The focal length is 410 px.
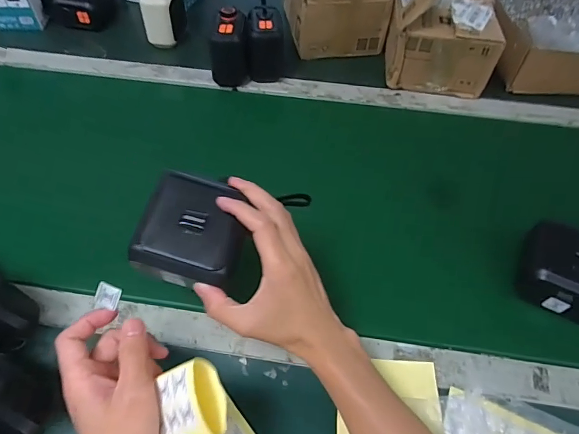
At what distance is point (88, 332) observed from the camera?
310 mm

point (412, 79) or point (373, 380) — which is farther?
point (412, 79)

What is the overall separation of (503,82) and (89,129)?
0.96 m

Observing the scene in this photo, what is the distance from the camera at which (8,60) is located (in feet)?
2.32

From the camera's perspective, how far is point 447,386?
395 millimetres

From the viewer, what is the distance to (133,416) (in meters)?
0.28

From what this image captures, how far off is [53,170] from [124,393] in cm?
98.5

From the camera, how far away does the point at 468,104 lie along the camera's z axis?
670 millimetres

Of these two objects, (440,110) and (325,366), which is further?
(440,110)

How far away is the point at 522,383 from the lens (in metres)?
0.41

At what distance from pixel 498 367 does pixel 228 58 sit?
54.9 cm

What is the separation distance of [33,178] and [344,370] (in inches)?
41.95

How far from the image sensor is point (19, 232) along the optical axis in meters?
1.06

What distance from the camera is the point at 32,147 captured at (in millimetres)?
1043

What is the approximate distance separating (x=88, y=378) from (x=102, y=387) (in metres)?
0.01

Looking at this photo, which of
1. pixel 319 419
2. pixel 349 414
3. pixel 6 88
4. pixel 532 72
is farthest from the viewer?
pixel 6 88

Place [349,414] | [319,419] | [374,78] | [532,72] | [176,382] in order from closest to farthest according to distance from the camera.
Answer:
[176,382]
[349,414]
[319,419]
[532,72]
[374,78]

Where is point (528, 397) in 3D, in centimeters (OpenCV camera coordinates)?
(22.8, 17.2, 39.7)

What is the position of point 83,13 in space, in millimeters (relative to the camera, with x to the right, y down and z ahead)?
(-381, -375, 733)

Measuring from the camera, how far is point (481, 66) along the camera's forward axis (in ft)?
2.08

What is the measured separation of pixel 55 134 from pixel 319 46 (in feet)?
2.45

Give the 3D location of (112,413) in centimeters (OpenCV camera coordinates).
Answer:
(-12.3, 13.5, 27.5)

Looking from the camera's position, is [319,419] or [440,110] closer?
[319,419]
